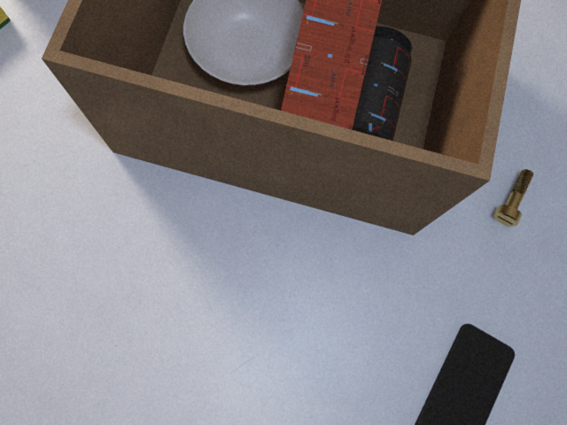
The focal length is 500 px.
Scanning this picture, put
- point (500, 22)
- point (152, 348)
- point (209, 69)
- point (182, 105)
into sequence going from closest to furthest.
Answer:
point (182, 105) < point (500, 22) < point (152, 348) < point (209, 69)

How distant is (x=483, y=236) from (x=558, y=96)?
237 mm

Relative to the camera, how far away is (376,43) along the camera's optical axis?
0.61m

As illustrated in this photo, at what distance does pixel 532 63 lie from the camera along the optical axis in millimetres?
711

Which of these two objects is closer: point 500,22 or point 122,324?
point 500,22

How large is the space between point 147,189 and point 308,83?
9.92 inches

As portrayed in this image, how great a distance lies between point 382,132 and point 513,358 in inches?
12.22

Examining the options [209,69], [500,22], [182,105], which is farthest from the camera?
[209,69]

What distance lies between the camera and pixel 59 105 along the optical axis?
26.05 inches

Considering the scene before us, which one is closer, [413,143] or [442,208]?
[442,208]

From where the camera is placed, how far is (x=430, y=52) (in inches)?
27.73

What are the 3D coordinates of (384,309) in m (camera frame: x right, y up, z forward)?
(0.123, -0.118, 0.613)

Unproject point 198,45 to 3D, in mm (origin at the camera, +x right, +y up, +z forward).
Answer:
(-113, 220, 662)

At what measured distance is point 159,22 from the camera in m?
0.65

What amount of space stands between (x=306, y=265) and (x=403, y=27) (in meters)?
0.36

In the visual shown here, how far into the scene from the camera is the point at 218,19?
27.06 inches

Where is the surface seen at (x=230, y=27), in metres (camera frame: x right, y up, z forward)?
(-0.073, 0.256, 0.695)

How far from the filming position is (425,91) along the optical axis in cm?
68.8

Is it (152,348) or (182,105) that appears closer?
(182,105)

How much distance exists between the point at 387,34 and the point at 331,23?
0.12 m

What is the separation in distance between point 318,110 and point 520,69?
0.36 metres

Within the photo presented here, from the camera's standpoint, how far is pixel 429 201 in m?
0.51

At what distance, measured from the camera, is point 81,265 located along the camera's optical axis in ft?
2.00
